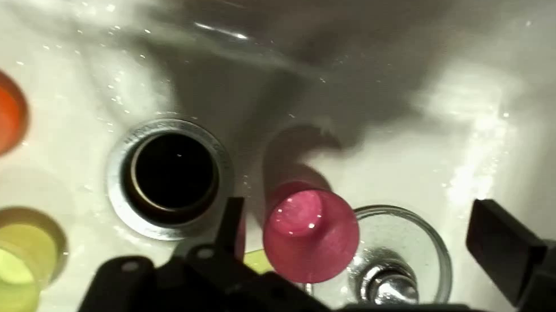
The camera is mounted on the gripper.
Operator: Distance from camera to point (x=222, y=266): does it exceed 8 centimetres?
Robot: Yep.
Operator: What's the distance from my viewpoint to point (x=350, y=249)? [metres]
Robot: 0.330 metres.
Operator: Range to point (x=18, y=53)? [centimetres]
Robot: 33.8 centimetres.
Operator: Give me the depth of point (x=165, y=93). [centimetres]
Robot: 36.4 centimetres.
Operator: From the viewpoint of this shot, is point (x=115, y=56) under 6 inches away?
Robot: Nope.
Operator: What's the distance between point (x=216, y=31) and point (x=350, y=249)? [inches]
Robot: 8.5 inches.
